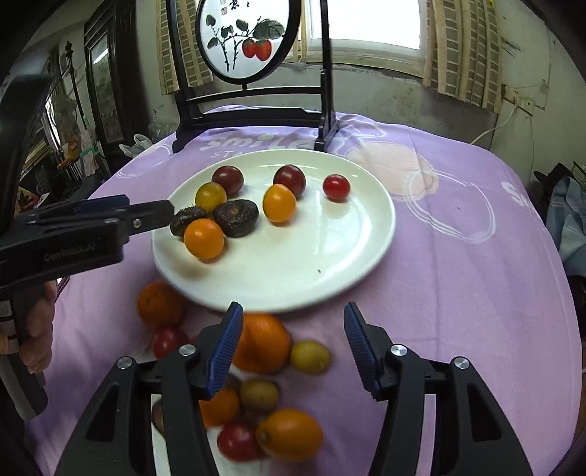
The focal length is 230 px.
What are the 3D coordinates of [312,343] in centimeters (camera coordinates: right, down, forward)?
(1.2, 6.2, 14.1)

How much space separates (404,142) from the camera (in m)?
0.35

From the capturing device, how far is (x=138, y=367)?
0.210ft

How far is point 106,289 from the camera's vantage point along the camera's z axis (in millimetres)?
197

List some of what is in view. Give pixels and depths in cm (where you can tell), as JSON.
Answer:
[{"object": "yellow-green fruit", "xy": [309, 356], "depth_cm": 13.4}, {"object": "round painted screen", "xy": [243, 40]}, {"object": "white plate", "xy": [329, 256], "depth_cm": 20.3}, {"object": "orange tomato", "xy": [204, 238], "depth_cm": 18.7}]

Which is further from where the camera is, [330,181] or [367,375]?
[330,181]

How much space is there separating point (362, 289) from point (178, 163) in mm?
389

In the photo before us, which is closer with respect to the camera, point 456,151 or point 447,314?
point 447,314

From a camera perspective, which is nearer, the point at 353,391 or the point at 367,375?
the point at 367,375

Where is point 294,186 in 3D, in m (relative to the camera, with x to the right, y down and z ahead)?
(0.000, -0.069, 0.244)

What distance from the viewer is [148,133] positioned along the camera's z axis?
1173 millimetres

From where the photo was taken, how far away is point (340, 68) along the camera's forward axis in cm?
71.6

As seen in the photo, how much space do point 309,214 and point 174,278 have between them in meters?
0.15

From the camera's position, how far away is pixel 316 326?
0.17m

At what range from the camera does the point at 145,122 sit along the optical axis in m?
1.13

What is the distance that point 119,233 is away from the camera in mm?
86

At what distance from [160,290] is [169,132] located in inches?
57.75

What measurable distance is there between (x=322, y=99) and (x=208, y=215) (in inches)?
11.43
